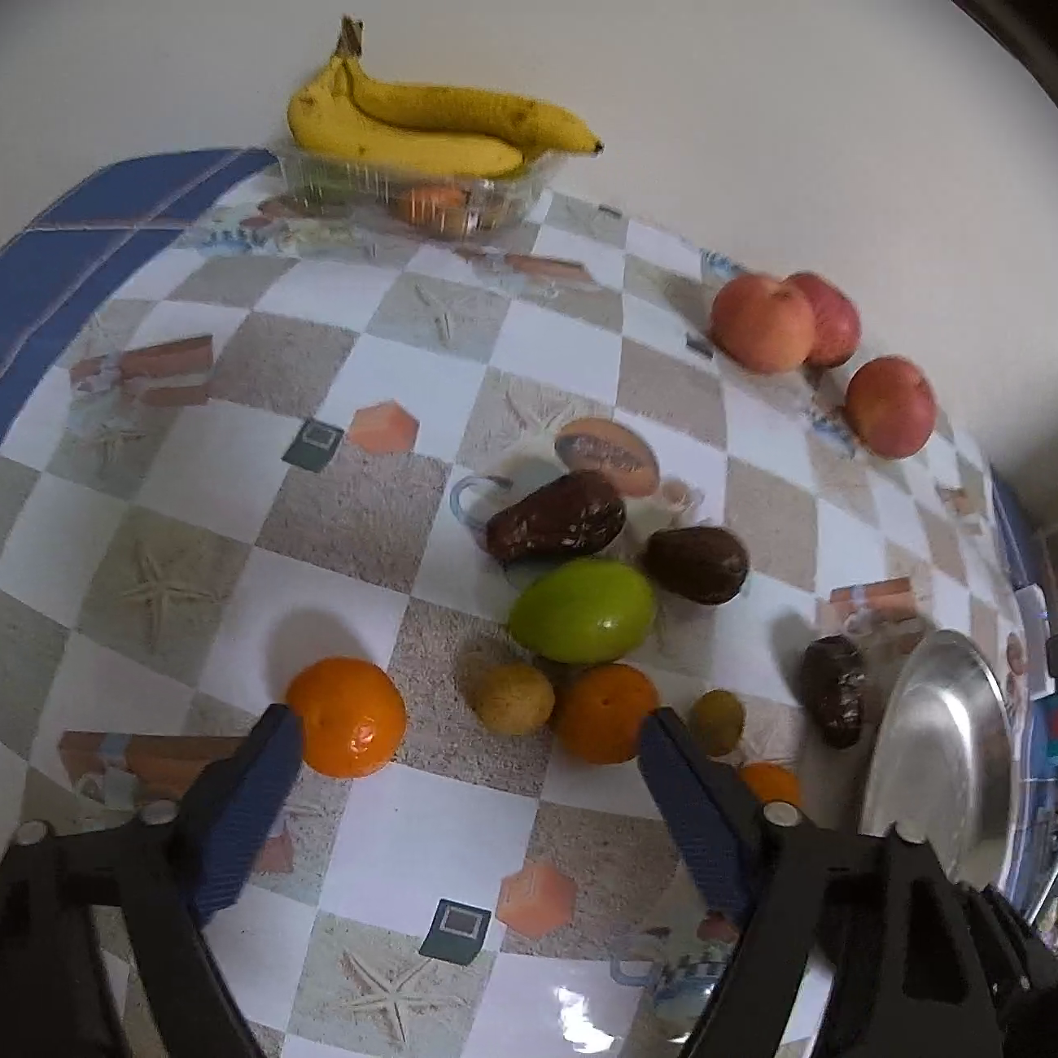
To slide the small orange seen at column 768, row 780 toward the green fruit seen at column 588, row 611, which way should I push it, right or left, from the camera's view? left
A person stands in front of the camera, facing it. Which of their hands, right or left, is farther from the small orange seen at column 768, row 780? right
